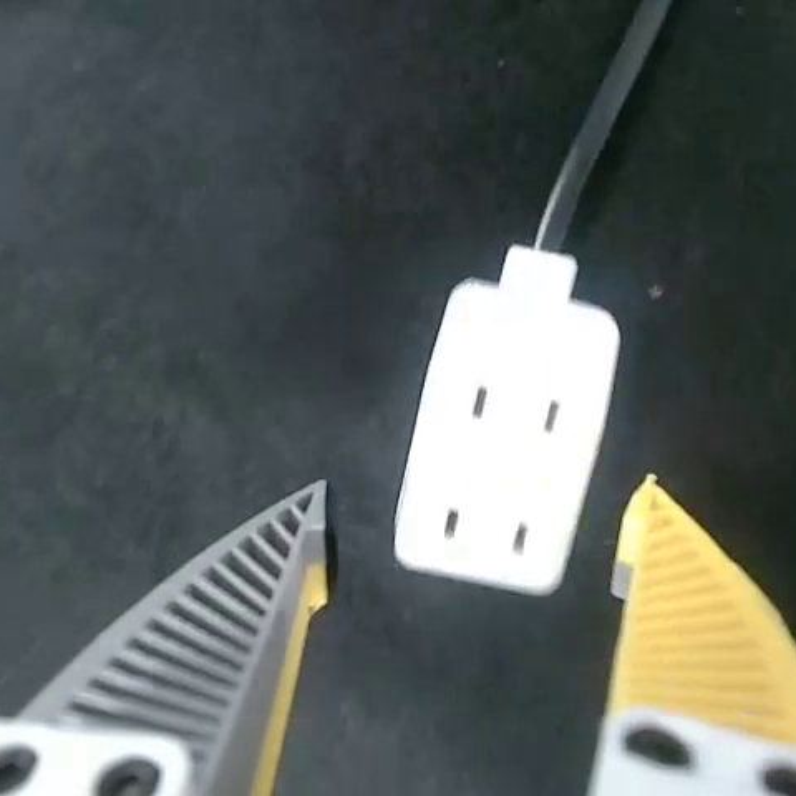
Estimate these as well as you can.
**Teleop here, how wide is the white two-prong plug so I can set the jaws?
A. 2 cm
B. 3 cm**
B.

